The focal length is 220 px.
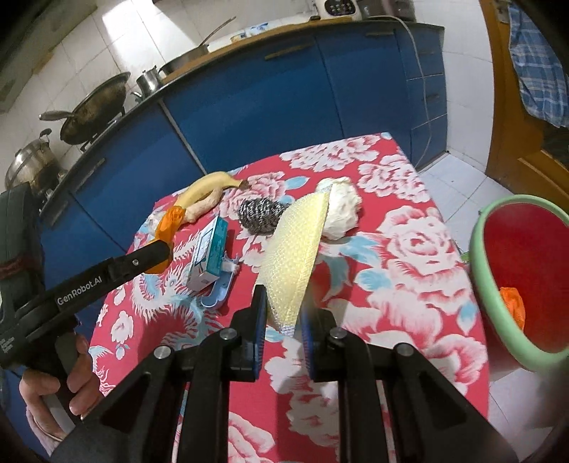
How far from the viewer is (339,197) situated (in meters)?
0.207

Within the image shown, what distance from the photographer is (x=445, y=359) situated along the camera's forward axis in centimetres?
11.3

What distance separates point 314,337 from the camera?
0.263 feet

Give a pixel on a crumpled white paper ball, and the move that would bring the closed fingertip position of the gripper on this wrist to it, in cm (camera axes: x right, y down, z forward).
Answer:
[341,210], offset (5.6, -6.1, 7.5)

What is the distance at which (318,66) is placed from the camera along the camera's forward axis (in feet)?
1.647

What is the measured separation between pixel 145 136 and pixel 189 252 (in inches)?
15.14

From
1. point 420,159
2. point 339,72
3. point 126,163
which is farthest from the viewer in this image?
point 420,159

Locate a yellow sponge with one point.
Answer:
(295, 246)

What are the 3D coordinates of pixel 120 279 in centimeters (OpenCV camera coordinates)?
(-10.5, 2.8, 11.1)

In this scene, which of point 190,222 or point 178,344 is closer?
point 178,344

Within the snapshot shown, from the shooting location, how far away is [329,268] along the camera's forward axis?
0.687ft

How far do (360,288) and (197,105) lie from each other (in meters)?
0.556

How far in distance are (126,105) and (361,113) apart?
1.016m

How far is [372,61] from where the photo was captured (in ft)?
1.745

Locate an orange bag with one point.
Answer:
(514,301)

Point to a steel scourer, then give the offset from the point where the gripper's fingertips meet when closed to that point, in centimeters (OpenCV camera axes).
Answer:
(260,214), offset (-2.7, -6.2, 12.2)

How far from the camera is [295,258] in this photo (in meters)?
0.124

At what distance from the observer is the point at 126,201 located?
0.519 m

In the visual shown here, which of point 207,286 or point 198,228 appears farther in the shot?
point 198,228

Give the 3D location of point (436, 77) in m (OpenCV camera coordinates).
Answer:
(0.743, -0.764, 0.644)

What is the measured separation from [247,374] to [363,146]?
364mm
